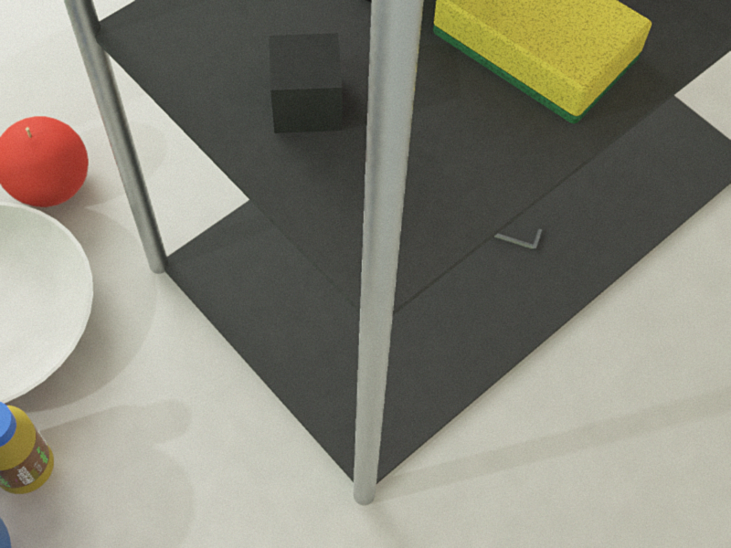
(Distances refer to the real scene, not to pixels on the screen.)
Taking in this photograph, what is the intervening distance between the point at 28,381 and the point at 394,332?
0.278m

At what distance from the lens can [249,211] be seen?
0.877 m

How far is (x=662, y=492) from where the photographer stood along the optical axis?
77.2 cm

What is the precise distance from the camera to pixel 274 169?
565mm

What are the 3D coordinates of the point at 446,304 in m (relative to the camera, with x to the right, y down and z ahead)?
(0.064, 0.024, 0.838)

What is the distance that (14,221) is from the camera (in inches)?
33.19

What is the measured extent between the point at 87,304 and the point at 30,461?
0.129 metres

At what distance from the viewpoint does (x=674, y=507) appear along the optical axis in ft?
2.517

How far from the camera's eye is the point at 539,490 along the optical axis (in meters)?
0.771

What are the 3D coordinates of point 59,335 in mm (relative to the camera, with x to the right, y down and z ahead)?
(-235, 47, 810)

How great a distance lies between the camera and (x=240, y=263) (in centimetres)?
85.2

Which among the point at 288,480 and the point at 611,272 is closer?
the point at 288,480

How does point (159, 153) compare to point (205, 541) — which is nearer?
point (205, 541)

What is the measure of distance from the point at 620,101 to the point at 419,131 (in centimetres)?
11.6

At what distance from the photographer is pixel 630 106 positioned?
0.591m

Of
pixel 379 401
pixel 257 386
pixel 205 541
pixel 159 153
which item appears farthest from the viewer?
pixel 159 153

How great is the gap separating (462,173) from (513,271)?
0.300 meters

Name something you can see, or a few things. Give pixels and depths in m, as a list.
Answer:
- hex key [523, 243]: 0.863 m
